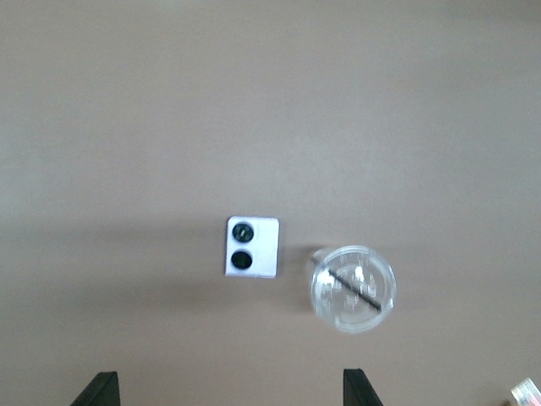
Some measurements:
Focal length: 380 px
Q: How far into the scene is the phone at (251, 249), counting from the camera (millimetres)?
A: I'd say 562 mm.
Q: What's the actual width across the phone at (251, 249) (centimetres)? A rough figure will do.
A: About 8 cm.
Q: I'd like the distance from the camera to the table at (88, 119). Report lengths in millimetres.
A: It's about 539 mm away.
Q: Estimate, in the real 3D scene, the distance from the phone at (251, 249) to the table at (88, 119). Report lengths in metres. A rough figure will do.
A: Estimated: 0.30 m.
